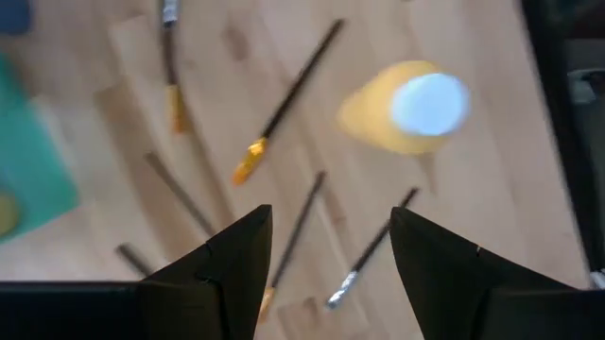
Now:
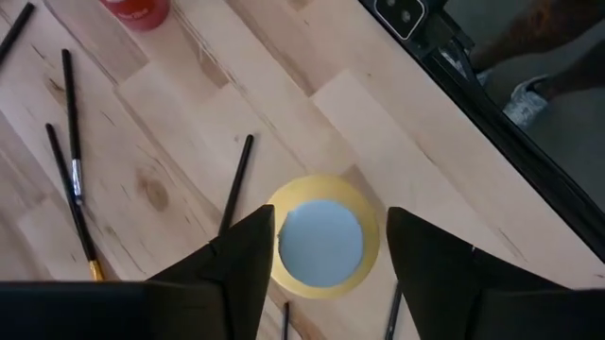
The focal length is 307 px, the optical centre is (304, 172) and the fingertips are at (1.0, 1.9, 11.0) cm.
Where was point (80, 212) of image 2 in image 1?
[170, 36]
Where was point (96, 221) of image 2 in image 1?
[183, 49]
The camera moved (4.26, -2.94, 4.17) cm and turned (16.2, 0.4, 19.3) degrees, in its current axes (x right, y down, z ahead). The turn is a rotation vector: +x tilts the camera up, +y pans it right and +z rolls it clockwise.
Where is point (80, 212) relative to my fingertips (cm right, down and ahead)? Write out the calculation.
Same point in image 1: (170, 36)
Lens distortion: small
Corrected for the turn = (170, 36) rotated by (-16.2, -0.4, -19.3) degrees = (154, 177)
Parallax in x = 154 - 80 = 74 px
Pixels from centre = 154 - 304 = -150 px
Depth = (focal length * move right - pixels from centre * move ahead) / parallax = (307 * 4.26 - (-150) * 4.17) / 74 = (1307.82 - (-625.5)) / 74 = 1933.32 / 74 = 26.1 cm
Right of the camera: about -19.3 cm
Down from the camera: about 3.5 cm
From the fingertips = (right, down, depth) - fingertips = (-19.3, 3.5, 26.1) - (1.0, 1.9, 11.0) = (-20.3, 1.6, 15.1) cm
Between the fingers? no
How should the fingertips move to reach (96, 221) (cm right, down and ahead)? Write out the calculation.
Same point in image 1: (183, 49)
Lens distortion: small
Corrected for the turn = (183, 49) rotated by (-16.2, -0.4, -19.3) degrees = (168, 184)
Parallax in x = 168 - 96 = 72 px
Pixels from centre = 168 - 304 = -136 px
Depth = (focal length * move right - pixels from centre * move ahead) / parallax = (307 * 4.26 - (-136) * 4.17) / 72 = (1307.82 - (-567.12)) / 72 = 1874.94 / 72 = 26.0 cm
Right of the camera: about -17.8 cm
Down from the camera: about 4.2 cm
From the fingertips = (right, down, depth) - fingertips = (-17.8, 4.2, 26.0) - (1.0, 1.9, 11.0) = (-18.8, 2.3, 15.0) cm
Between the fingers? no
